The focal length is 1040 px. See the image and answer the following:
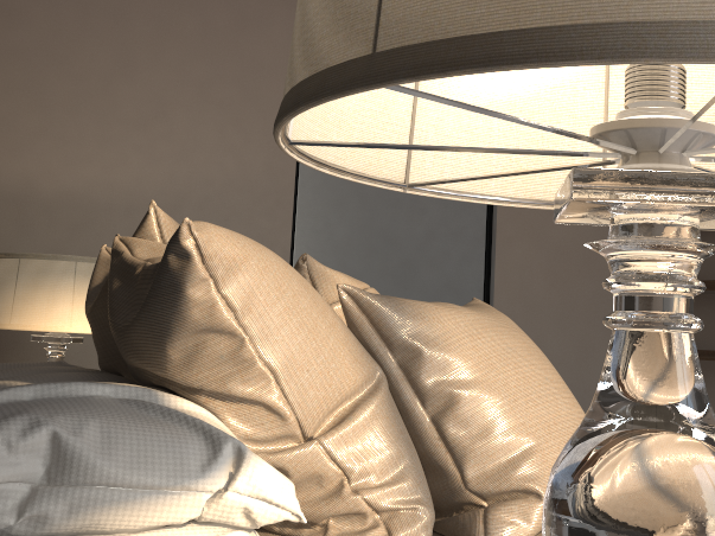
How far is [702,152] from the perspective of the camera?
1.98ft

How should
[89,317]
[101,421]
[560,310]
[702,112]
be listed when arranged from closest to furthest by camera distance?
[702,112], [101,421], [89,317], [560,310]

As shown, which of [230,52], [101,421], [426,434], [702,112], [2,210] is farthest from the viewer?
[230,52]

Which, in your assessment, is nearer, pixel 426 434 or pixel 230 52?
pixel 426 434

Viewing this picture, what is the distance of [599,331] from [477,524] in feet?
12.2

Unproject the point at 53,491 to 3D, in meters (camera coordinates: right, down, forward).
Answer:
(-0.33, 0.24, 1.17)

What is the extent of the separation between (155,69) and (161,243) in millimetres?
2694

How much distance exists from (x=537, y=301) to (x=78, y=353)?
211cm

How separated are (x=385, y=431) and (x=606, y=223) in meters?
0.89

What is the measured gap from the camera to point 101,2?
4.36 metres

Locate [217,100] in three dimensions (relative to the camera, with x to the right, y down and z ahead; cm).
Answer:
(-60, -73, 450)

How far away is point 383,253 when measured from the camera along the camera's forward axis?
15.7 ft

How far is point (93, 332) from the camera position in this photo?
7.12ft

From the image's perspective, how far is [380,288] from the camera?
15.7ft

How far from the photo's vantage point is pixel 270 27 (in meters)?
4.60

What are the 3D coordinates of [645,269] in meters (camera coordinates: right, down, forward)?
(0.17, 0.00, 0.60)

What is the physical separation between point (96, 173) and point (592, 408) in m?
3.93

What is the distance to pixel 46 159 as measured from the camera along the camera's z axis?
4262mm

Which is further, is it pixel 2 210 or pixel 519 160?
pixel 2 210

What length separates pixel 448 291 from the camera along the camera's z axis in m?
4.88

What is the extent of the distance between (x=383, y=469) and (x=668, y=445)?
932 millimetres

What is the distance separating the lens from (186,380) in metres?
1.44

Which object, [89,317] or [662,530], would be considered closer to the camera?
[662,530]
